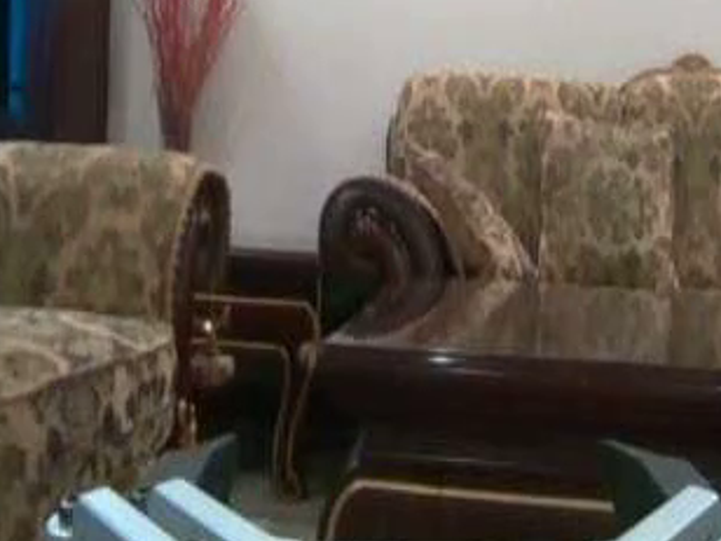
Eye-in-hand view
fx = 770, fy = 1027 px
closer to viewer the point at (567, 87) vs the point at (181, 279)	the point at (181, 279)
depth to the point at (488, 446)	0.72m
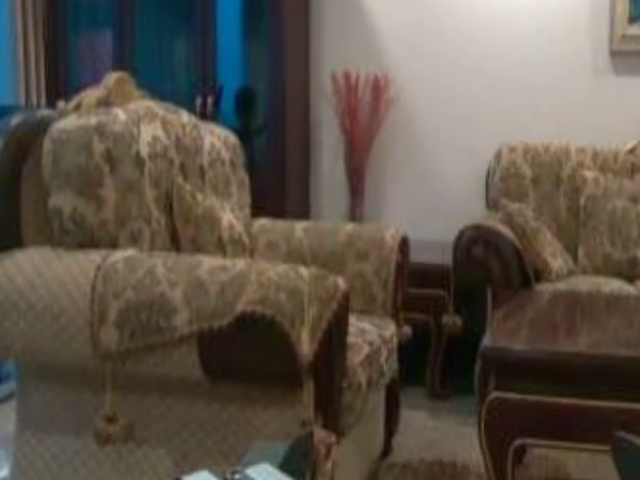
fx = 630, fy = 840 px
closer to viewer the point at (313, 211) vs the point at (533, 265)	the point at (533, 265)
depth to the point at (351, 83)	3.51m
